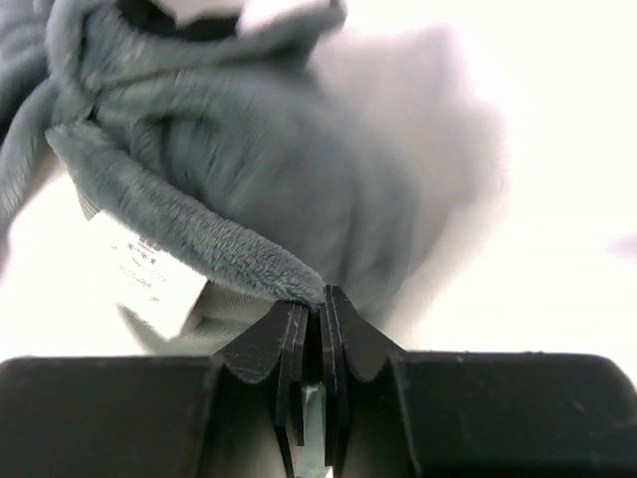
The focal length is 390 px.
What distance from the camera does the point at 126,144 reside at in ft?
0.601

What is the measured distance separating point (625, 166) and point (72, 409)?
21.2 centimetres

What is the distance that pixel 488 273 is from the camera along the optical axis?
0.718 feet

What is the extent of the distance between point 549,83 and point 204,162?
0.166 m

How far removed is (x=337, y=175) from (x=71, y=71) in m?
0.136

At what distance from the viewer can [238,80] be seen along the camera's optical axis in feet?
0.593

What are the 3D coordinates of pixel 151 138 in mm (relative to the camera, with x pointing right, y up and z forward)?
(-76, 46, 181)

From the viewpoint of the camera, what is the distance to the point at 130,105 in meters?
0.181

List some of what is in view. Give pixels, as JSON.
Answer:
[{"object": "small white label", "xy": [150, 274]}]

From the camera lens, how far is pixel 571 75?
177mm

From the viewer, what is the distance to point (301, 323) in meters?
0.101

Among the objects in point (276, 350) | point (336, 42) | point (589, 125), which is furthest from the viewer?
point (336, 42)

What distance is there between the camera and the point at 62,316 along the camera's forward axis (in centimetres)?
25.7

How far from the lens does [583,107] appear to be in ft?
0.576

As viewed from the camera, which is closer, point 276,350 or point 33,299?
point 276,350

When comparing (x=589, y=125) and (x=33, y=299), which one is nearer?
(x=589, y=125)

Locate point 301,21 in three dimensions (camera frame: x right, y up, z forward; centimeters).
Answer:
(-0.8, 11.2, 20.1)
